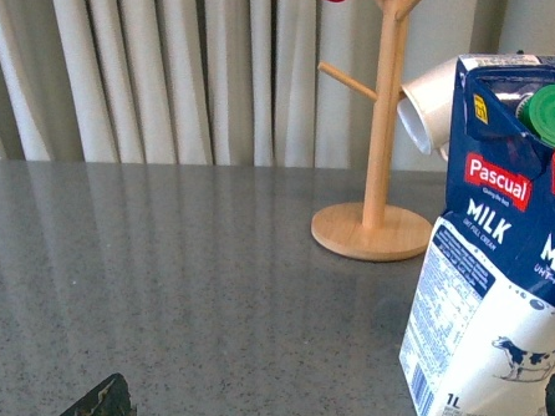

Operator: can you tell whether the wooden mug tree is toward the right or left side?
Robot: right
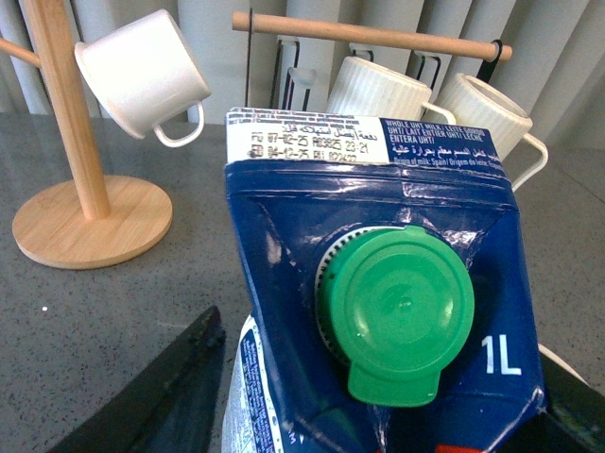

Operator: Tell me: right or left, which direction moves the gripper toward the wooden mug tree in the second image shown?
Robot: left
